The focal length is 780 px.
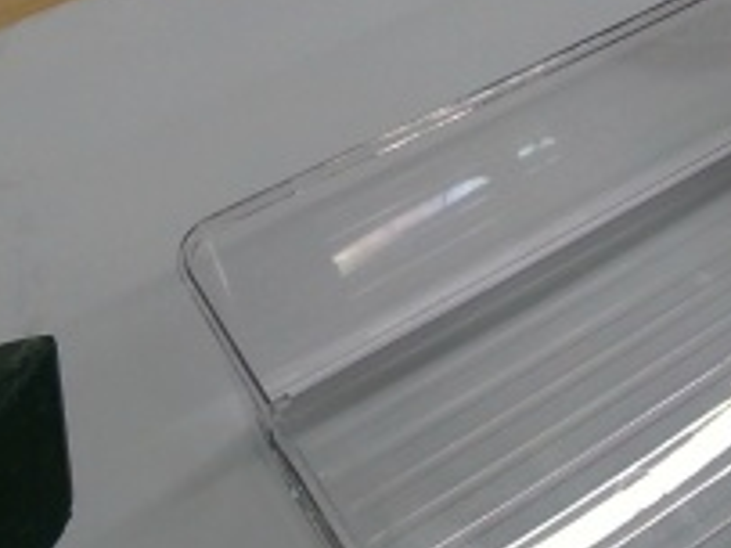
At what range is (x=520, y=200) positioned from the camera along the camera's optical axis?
0.856 ft

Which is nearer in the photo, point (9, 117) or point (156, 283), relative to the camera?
point (156, 283)

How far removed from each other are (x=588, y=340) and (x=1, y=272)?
187 mm

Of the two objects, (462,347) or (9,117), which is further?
(9,117)

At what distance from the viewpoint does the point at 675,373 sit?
0.722 ft

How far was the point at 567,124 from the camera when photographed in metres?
0.28

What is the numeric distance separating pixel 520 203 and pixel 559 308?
0.04 m

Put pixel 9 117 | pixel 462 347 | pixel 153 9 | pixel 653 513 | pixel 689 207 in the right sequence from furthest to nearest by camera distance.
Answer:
pixel 153 9, pixel 9 117, pixel 689 207, pixel 462 347, pixel 653 513

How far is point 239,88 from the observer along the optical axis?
0.992 feet

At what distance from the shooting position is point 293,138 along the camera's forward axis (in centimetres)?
28.4

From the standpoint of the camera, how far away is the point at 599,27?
31.4 centimetres

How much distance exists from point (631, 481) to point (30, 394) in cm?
16.4

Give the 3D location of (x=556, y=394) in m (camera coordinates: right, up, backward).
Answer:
(0.052, -0.034, -0.217)

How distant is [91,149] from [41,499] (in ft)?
0.73

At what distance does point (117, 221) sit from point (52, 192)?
0.099 feet

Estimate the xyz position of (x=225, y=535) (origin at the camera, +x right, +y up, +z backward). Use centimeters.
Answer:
(-3.6, -6.8, -19.7)

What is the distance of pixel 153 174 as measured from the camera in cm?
27.6

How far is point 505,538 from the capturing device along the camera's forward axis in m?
0.19

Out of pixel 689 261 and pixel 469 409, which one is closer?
pixel 469 409

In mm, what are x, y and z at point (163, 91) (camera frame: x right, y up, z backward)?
(-78, 70, -304)

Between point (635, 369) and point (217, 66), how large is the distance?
0.19m

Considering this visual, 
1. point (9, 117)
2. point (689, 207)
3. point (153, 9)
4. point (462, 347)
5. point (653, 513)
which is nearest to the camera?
point (653, 513)

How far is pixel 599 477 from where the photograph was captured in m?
0.20
